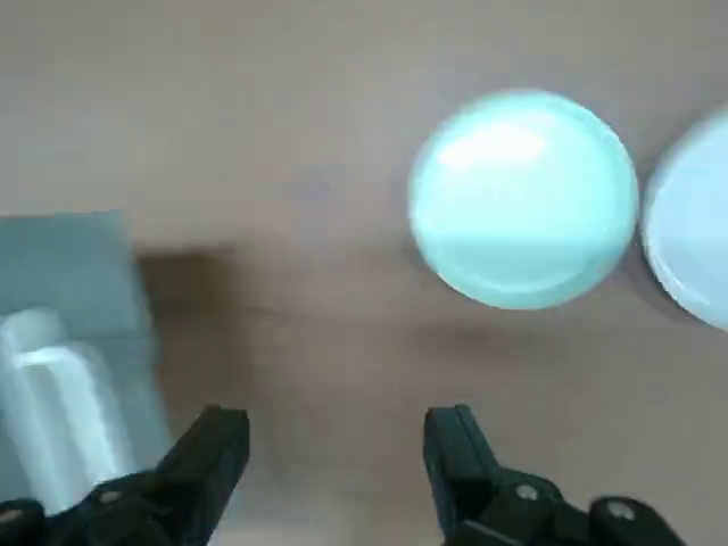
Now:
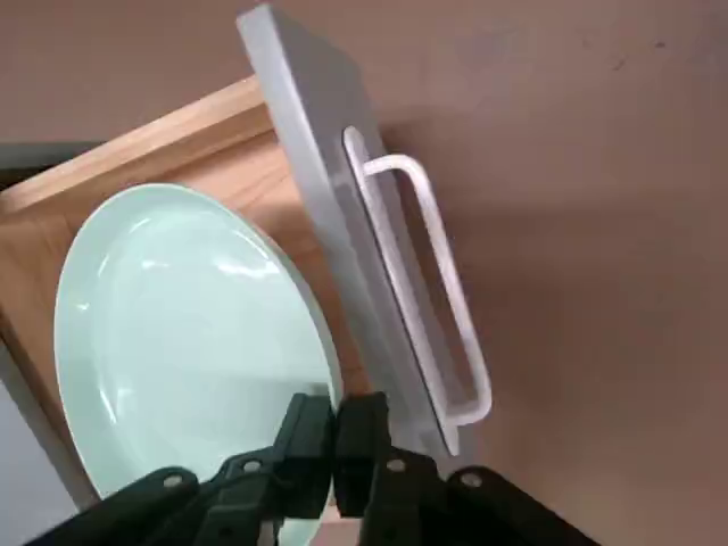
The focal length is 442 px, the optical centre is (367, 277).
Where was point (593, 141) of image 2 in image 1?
[409, 288]
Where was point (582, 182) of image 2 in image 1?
[400, 325]
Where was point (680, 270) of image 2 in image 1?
[490, 422]
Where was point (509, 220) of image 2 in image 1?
[332, 350]
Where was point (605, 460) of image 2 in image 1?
out of view
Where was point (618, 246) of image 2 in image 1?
[433, 391]
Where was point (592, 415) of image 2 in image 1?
out of view
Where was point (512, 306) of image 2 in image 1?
[334, 435]
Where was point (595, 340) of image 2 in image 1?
[412, 481]
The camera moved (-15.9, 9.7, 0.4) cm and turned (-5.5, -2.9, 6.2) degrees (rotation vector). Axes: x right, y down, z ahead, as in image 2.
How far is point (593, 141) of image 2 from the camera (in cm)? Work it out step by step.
Same point in image 1: (409, 288)
Lens distortion: small
With the camera's turn undone = (409, 288) rotated by (5.5, 2.9, -6.2) degrees = (430, 240)
Disparity in x = 430 - 593 = -163 px
Pixels from centre = 430 - 367 = 63 px
Depth = (focal length · move right - pixels from centre · move ahead) / disparity = (442 · (-15.9) - 63 · 0.4) / (-163) = (-7027.8 - 25.2) / (-163) = -7053 / (-163) = 43.3 cm
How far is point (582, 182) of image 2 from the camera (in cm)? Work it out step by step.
Same point in image 1: (400, 325)
Lens distortion: small
With the camera's turn undone = (400, 325) rotated by (5.5, 2.9, -6.2) degrees = (425, 278)
Disparity in x = 425 - 582 = -157 px
Pixels from centre = 425 - 367 = 58 px
Depth = (focal length · move right - pixels from centre · move ahead) / disparity = (442 · (-15.9) - 58 · 0.4) / (-157) = (-7027.8 - 23.2) / (-157) = -7051 / (-157) = 44.9 cm
